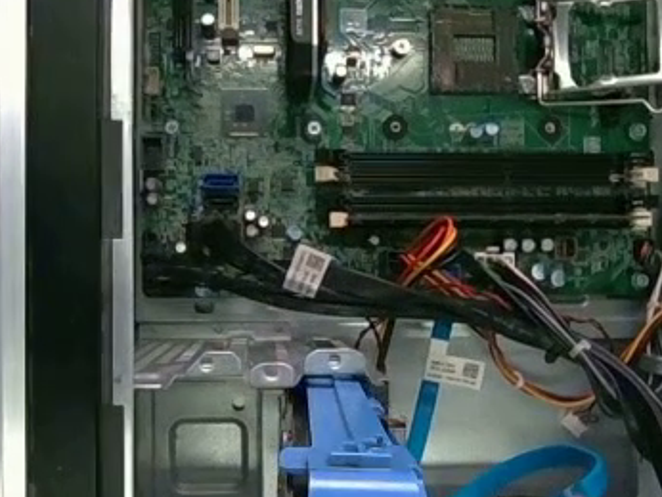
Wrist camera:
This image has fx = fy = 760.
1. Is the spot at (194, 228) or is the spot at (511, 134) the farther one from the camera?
the spot at (511, 134)
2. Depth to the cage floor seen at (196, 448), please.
36.3 centimeters
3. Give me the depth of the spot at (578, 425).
37.9 centimeters
